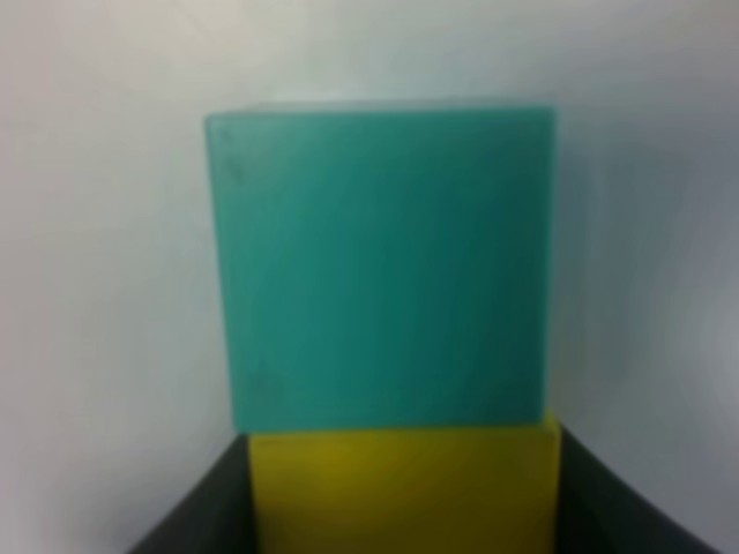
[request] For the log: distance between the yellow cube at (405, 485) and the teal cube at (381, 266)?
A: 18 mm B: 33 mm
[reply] B
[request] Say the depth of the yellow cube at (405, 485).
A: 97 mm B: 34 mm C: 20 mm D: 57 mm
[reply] A
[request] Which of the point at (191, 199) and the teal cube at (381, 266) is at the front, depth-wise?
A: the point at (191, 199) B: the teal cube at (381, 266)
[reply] B
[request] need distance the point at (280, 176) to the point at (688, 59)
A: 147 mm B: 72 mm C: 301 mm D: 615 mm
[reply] B
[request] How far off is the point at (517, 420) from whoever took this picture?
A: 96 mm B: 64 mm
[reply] A
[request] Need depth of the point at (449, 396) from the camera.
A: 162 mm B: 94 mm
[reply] B
